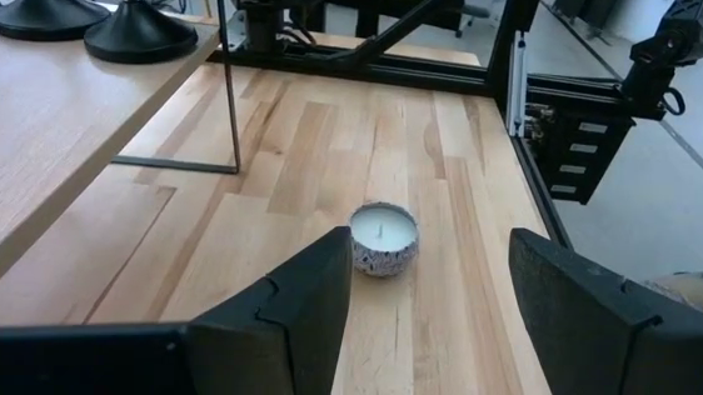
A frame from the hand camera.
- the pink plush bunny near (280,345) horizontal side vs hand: Not found.
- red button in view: No.
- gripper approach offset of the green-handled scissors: Not in the image.
- the white tealight separation from fingertips: 0.22 meters.
